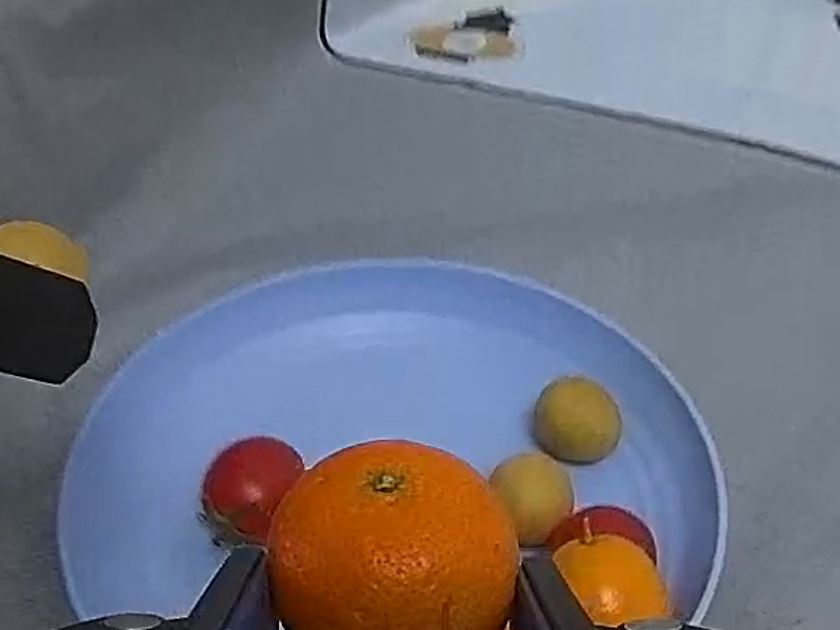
**Counting items across the picture from one side, which side, left or right, should you count from for the small yellow fruit near (574, 422) to be counted after the orange near (386, 548)?
A) left B) right**
A

**If the orange near (386, 548) were pushed sideways until it fit snugly against the small yellow fruit near (574, 422), which way would it travel in the photo, right or left?
A) right B) left**
A

